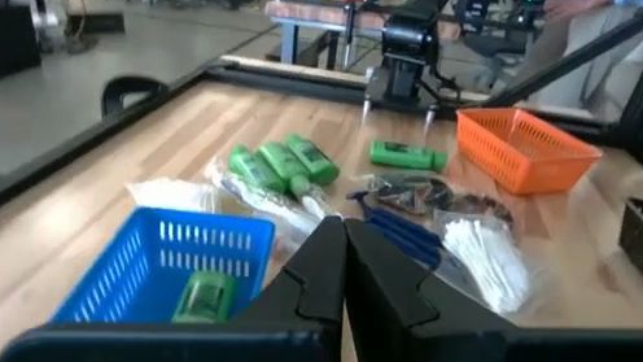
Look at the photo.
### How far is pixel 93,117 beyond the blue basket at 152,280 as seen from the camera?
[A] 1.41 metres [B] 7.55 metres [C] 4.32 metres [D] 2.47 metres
[D]

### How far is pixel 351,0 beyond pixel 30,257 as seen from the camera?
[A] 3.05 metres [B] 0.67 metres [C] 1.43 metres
[C]

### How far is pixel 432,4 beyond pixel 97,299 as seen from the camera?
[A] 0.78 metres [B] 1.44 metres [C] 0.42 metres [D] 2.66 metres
[C]

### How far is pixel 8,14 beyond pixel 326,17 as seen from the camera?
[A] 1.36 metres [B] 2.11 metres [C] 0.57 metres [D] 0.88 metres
[A]

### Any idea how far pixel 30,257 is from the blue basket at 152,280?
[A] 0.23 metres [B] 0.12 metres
[B]

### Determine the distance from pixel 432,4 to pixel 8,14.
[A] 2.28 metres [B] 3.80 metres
[B]

